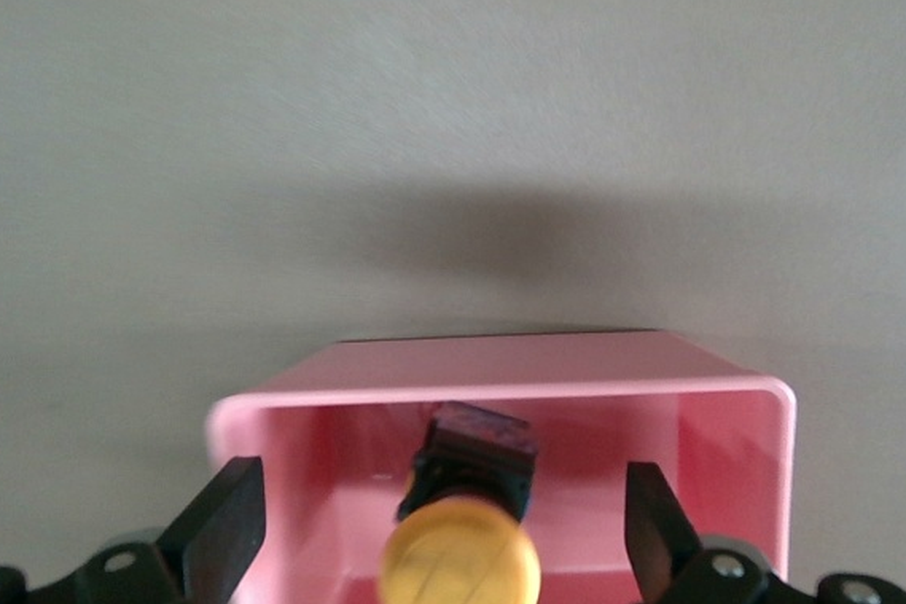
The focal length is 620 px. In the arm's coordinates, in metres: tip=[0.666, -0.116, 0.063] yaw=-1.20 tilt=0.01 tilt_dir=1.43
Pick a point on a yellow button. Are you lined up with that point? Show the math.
Yellow button: at (460, 568)
Going straight down, the gripper lands at: (450, 477)
Gap right in the picture ≈ 0.004 m
Gap up in the picture ≈ -0.012 m
Picture right, in the arm's axes = (cos(yaw), sin(yaw)) = (cos(-1.20), sin(-1.20)) = (0.362, -0.932)
Picture up, in the arm's axes = (-sin(yaw), cos(yaw)) = (0.932, 0.362)
Move = gap right * picture right + gap up * picture up = 0.004 * (0.362, -0.932) + (-0.012) * (0.932, 0.362) = (-0.010, -0.008) m
New position = tip + move = (0.666, -0.116) + (-0.010, -0.008) = (0.656, -0.124) m
Length of the move = sqrt((-0.010)^2 + (-0.008)^2) = 0.013 m
Lined up (within 0.02 m)? 0.013 < 0.02, so yes
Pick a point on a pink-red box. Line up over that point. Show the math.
Pink-red box: at (503, 386)
Going straight down, the gripper lands at: (450, 477)
Gap right in the picture ≈ 0.015 m
Gap up in the picture ≈ 0.027 m
Picture right, in the arm's axes = (cos(yaw), sin(yaw)) = (cos(-1.20), sin(-1.20)) = (0.362, -0.932)
Picture up, in the arm's axes = (-sin(yaw), cos(yaw)) = (0.932, 0.362)
Move = gap right * picture right + gap up * picture up = 0.015 * (0.362, -0.932) + 0.027 * (0.932, 0.362) = (0.031, -0.004) m
New position = tip + move = (0.666, -0.116) + (0.031, -0.004) = (0.697, -0.120) m
Length of the move = sqrt(0.031^2 + (-0.004)^2) = 0.031 m
Lined up to begin with (within 0.02 m)? 0.031 >= 0.02, so no
